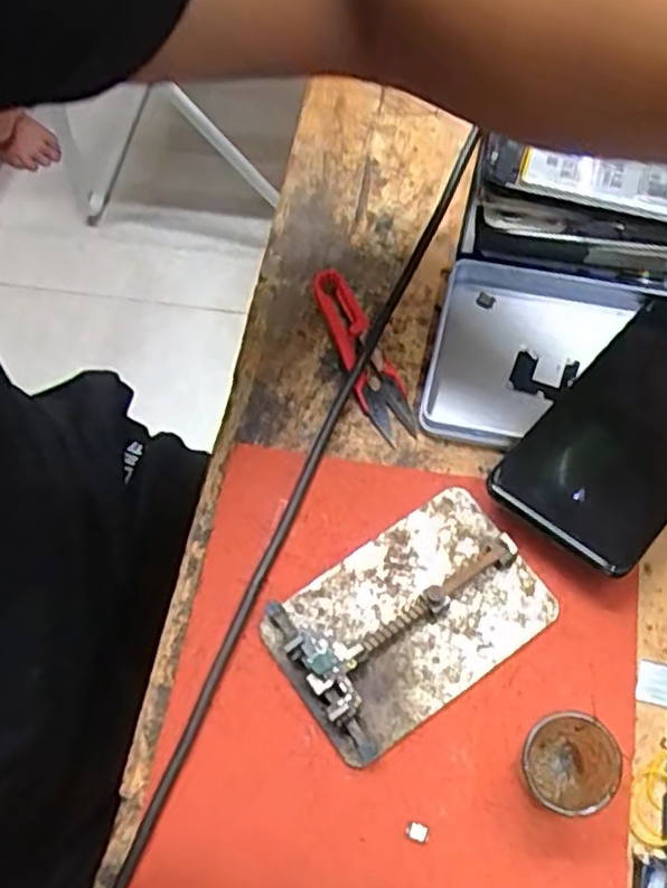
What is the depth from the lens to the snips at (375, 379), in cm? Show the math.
Edge pixels: (328, 268), (413, 437)
Actual size across the view ≈ 9.8 cm
Size in pixels = sqrt((413 - 328)^2 + (437 - 268)^2) = 189 px
Focal length ≈ 740 px
Depth = focal length * actual size / size in pixels = 740 * 9.8 / 189 = 38.4 cm
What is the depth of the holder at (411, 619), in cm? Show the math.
Edge pixels: (301, 698), (512, 540)
Actual size across the view ≈ 11.8 cm
Size in pixels = sqrt((512 - 301)^2 + (698 - 540)^2) = 264 px
Depth = focal length * actual size / size in pixels = 740 * 11.8 / 264 = 33.1 cm
